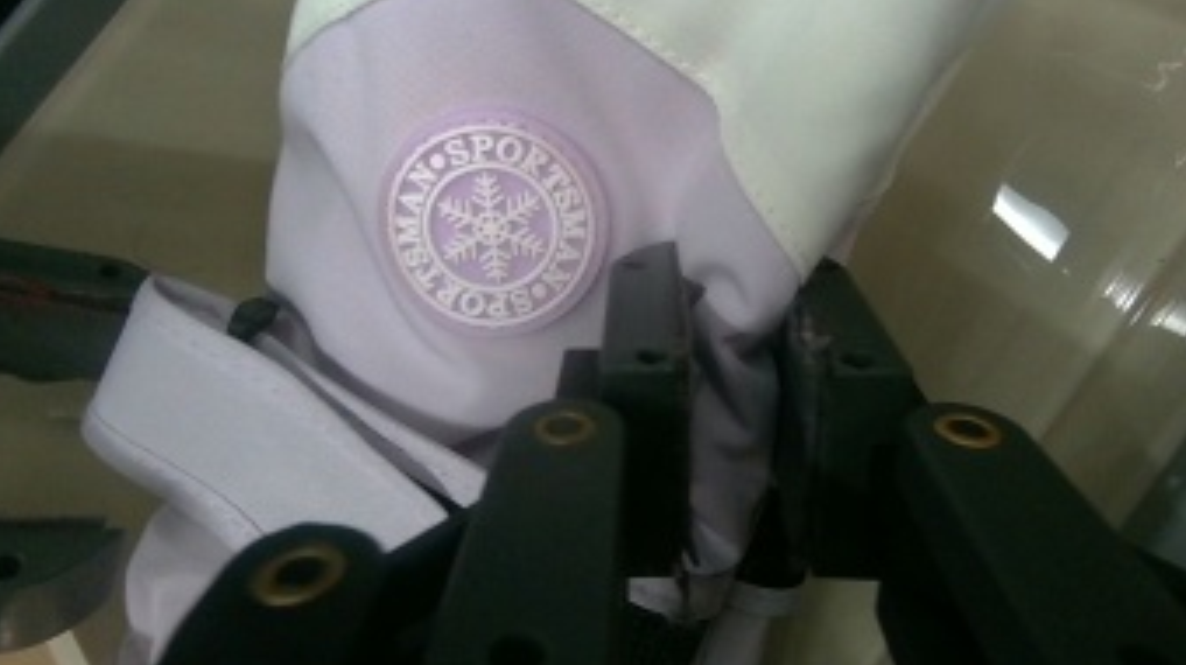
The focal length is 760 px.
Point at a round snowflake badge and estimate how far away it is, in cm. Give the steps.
Pixel: (495, 215)
Endpoints: (386, 225), (603, 225)
Size in pixels = 603 − 386 = 217 px
Real size ≈ 2.5 cm
Distance from the camera = focal length × real size / size in pixels = 760 × 2.5 / 217 = 8.8 cm
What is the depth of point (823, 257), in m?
0.095
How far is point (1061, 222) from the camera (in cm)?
15.3
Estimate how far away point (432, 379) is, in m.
0.089
